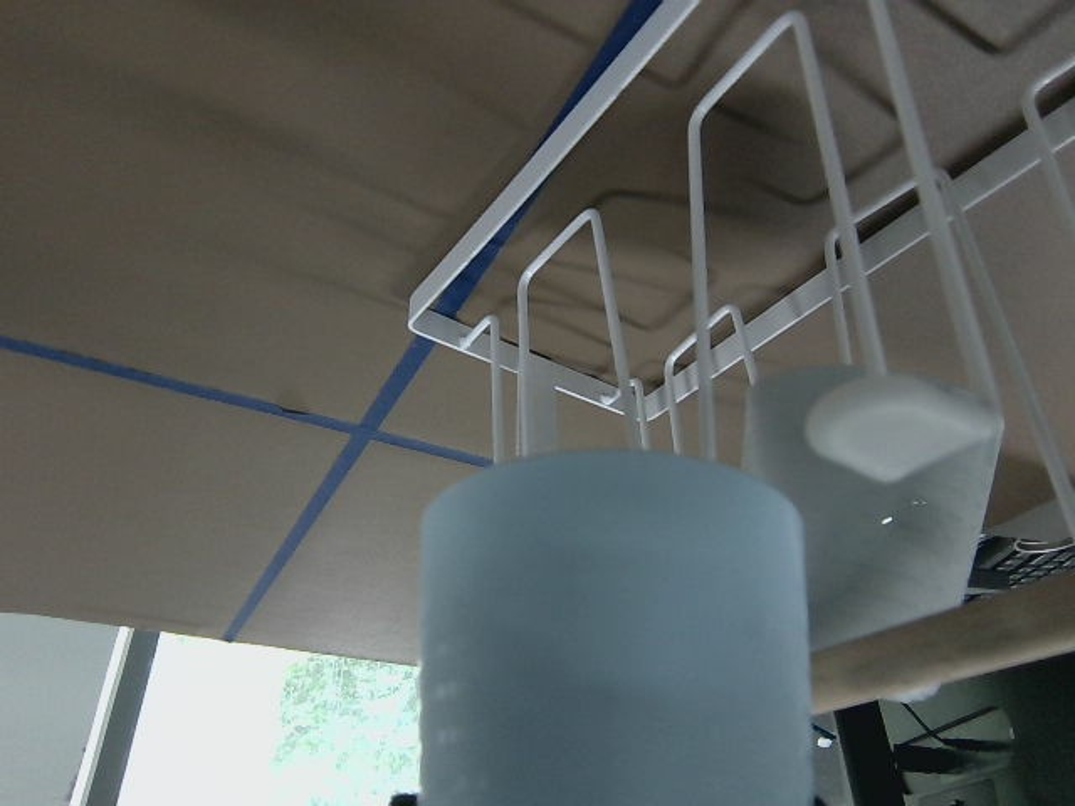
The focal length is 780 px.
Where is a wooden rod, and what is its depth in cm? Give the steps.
Position in the image: (1025, 625)
Edges: (936, 615), (954, 681)
Apparent size = √((954 − 936)² + (681 − 615)²) = 68 px
Real size ≈ 1.3 cm
Depth = focal length × real size ÷ apparent size = 780 × 1.3 ÷ 68 = 14.9 cm
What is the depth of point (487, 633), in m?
0.115
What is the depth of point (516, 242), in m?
0.295
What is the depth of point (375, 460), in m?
0.430
